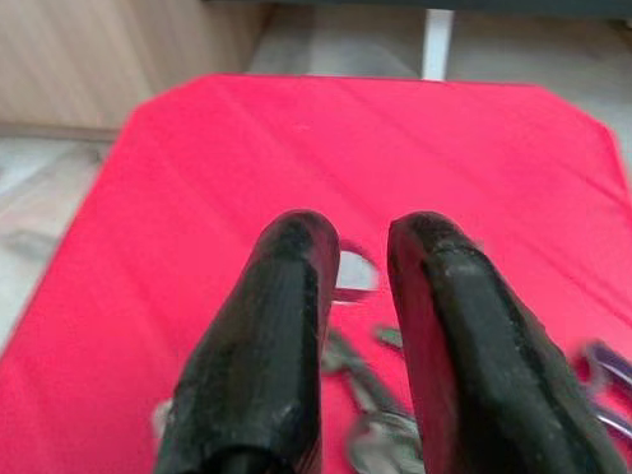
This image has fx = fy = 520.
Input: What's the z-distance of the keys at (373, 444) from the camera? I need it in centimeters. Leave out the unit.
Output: 17.7
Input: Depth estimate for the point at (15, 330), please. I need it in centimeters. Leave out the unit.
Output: 22.6
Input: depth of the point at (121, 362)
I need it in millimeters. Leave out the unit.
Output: 212
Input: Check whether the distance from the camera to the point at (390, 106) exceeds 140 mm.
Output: Yes.
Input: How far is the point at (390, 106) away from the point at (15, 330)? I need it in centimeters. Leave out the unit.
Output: 21.6
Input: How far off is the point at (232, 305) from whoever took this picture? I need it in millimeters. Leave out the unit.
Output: 66
